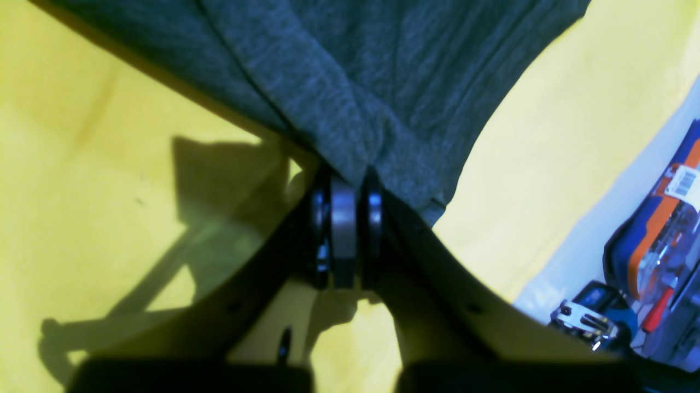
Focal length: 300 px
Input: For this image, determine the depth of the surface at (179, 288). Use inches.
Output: Approximately 4.5 in.
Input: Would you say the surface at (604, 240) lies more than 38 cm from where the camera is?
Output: No
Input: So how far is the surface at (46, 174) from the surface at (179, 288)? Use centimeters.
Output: I get 5.6 cm.
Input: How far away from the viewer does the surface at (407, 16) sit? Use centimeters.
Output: Somewhere near 10.7 cm.
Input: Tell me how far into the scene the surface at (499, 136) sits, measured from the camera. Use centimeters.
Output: I'd say 16.2 cm.
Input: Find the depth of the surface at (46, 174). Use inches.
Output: Close to 3.4 in.
